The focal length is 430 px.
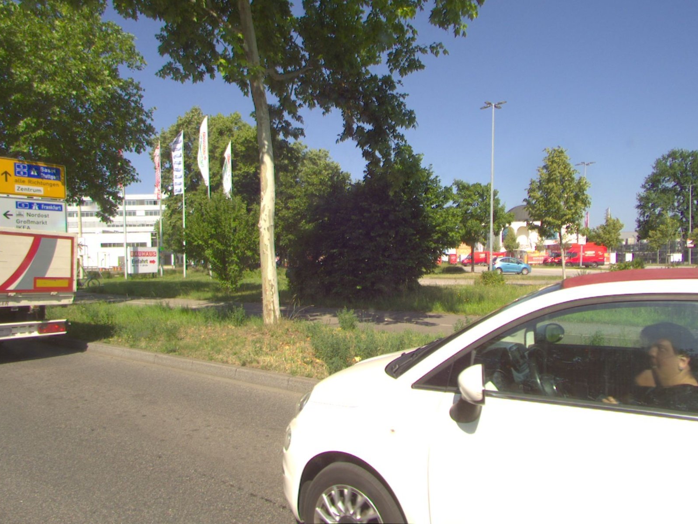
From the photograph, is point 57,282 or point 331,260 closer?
point 57,282

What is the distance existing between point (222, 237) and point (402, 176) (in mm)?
12974

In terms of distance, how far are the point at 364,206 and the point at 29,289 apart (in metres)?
9.24

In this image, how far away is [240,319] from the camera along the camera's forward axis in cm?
1027

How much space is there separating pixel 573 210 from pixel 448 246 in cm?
683

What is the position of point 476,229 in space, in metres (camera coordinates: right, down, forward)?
(10.06, -2.43, 33.68)

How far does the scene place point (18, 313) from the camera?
25.4 feet

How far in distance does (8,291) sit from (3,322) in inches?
78.2

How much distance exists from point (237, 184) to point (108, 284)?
27.4 metres

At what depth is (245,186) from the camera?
5392 centimetres

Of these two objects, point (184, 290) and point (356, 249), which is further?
point (184, 290)

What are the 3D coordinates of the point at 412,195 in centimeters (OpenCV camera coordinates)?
(222, -222, 1487)

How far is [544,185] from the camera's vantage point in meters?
19.7

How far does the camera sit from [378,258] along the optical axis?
14.9 m

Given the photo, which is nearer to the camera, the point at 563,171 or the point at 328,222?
the point at 328,222

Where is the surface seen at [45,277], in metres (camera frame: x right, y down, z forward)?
(-5.18, 0.26, 7.42)

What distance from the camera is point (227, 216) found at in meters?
20.3

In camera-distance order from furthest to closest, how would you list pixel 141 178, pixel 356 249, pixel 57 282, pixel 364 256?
pixel 141 178 → pixel 356 249 → pixel 364 256 → pixel 57 282

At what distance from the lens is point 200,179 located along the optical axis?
55731 millimetres

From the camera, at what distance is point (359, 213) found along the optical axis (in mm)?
14700

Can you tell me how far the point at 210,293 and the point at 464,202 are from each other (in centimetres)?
2272

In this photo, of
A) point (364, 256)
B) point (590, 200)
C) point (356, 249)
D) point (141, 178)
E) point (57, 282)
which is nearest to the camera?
point (57, 282)

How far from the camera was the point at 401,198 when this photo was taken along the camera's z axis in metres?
14.0
